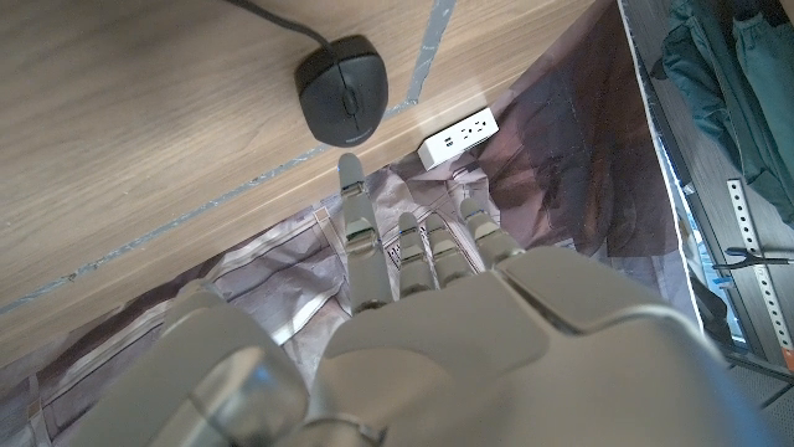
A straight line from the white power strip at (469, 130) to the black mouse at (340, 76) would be 15.9 inches long.
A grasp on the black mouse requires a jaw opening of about 2.1 inches.
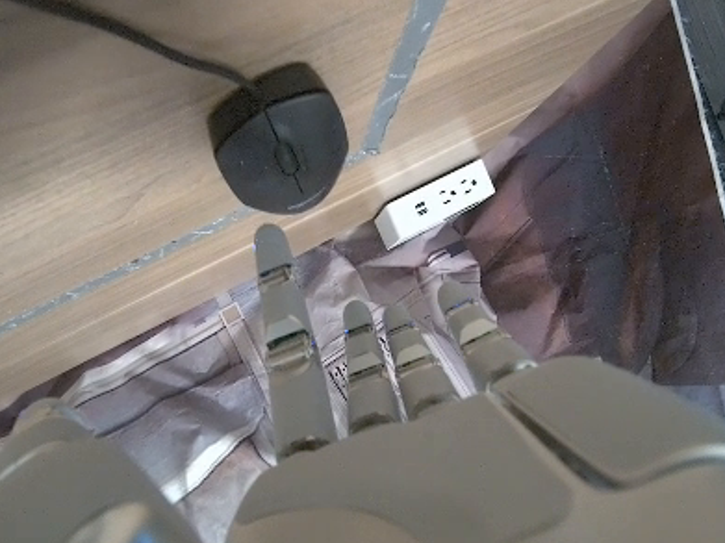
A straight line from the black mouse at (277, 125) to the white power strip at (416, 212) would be 14.6 inches long.
